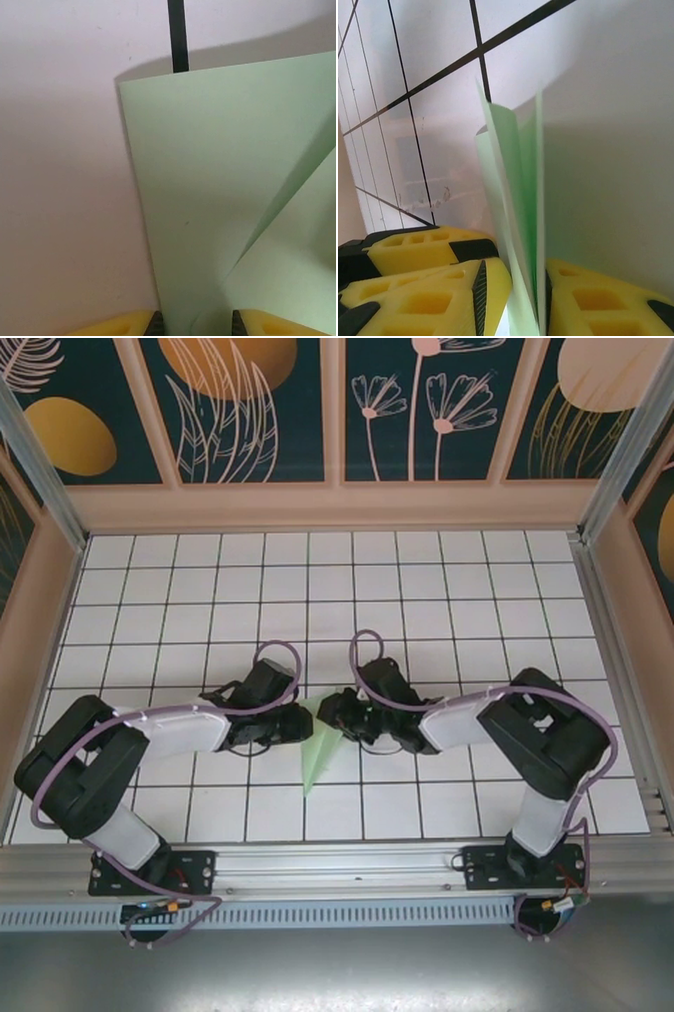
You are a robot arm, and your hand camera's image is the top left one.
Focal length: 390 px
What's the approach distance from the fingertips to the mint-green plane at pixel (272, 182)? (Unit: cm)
roughly 2 centimeters

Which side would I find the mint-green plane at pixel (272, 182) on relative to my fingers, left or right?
right

